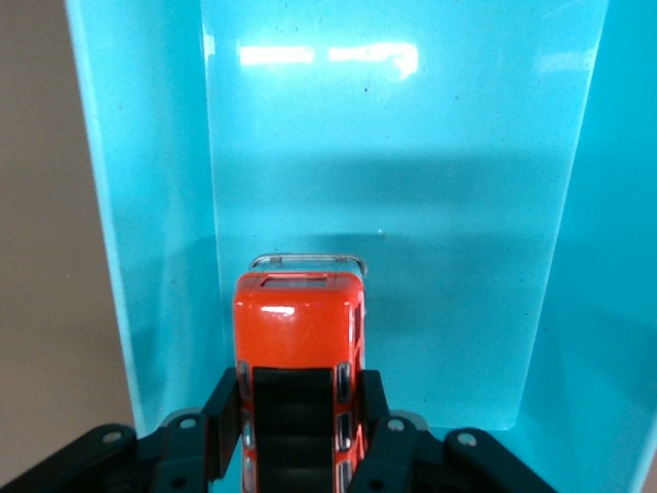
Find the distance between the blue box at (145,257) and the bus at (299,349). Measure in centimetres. approx. 9 centimetres
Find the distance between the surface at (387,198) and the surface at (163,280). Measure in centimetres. approx. 14 centimetres
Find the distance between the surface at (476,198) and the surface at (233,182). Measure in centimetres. approx. 15 centimetres
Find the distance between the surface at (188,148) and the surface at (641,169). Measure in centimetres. approx. 23 centimetres
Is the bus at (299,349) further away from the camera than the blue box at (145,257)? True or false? false
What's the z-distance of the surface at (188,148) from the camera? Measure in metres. approx. 0.22 metres
